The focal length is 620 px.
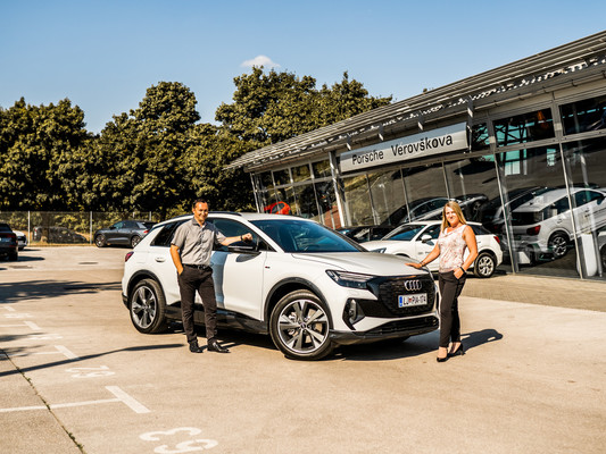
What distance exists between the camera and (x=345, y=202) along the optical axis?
25.6 metres

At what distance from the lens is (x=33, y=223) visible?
41.8 metres

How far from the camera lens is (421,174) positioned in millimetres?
20505

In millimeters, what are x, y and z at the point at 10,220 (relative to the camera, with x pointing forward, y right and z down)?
(41304, -19405, -417)

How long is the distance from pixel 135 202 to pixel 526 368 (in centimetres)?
3831

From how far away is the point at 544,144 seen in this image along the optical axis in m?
15.7

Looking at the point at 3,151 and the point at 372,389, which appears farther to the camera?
the point at 3,151

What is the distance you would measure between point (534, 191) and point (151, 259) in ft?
37.4

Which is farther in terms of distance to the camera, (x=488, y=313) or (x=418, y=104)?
(x=418, y=104)

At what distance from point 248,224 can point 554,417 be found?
4.17 meters

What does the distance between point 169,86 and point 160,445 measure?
5498cm

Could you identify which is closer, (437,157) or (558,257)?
(558,257)

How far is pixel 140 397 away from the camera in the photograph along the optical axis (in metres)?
5.17

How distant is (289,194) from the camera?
30.8 metres

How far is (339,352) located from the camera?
283 inches

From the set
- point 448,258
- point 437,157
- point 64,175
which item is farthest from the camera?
point 64,175

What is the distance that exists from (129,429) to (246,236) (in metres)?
3.19

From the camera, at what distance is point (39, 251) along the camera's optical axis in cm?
3187

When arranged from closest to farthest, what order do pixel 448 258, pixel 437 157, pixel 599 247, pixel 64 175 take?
pixel 448 258, pixel 599 247, pixel 437 157, pixel 64 175

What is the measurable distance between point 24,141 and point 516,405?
139ft

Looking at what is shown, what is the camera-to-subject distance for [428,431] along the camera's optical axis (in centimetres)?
429

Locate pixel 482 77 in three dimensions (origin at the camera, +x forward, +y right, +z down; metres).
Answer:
(19.23, 5.57, -4.63)

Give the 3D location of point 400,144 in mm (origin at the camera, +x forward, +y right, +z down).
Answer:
(20538, 3235, -2728)
